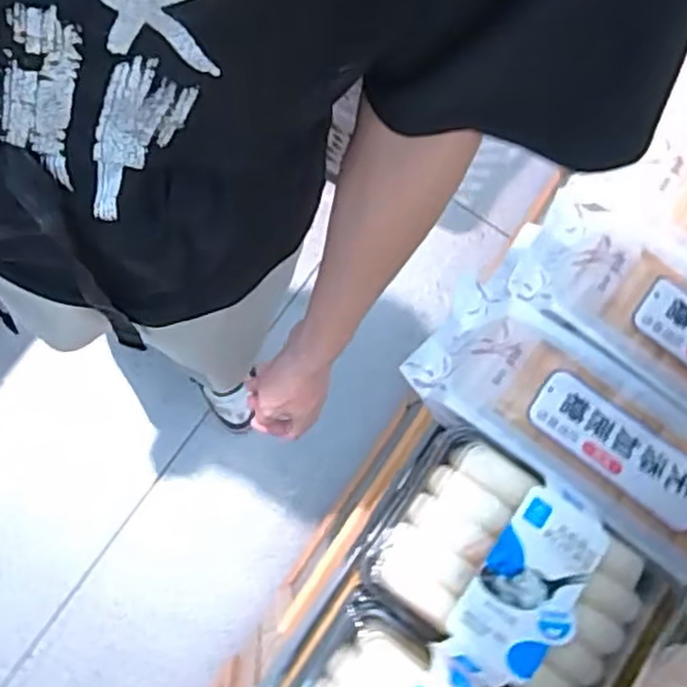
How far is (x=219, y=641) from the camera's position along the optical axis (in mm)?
1178

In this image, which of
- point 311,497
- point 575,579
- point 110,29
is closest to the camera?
point 110,29

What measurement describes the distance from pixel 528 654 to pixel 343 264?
32.5 centimetres

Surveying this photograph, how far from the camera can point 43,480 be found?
3.984 feet

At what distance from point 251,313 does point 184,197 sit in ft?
1.453

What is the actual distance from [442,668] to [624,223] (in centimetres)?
40.3

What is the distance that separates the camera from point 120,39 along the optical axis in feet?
0.858

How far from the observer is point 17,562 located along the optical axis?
1183 mm

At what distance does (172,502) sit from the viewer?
48.31 inches

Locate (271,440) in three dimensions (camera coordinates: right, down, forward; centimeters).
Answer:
(-13.2, 16.6, 126.9)

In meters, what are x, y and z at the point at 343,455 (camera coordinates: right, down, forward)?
(-0.007, 0.186, 1.254)

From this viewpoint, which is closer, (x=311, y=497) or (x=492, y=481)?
(x=492, y=481)

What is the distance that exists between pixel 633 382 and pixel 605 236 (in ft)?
0.426

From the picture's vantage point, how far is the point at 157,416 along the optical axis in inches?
49.23

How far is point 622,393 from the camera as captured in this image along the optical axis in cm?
63.5

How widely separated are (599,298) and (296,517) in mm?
738

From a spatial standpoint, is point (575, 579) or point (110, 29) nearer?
point (110, 29)

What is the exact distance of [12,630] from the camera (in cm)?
115.7

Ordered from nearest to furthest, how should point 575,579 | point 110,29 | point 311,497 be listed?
point 110,29 < point 575,579 < point 311,497

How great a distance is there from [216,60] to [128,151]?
9.3 cm

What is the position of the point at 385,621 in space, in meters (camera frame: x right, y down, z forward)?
(0.029, 0.217, 0.597)

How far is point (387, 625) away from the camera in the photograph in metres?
0.595
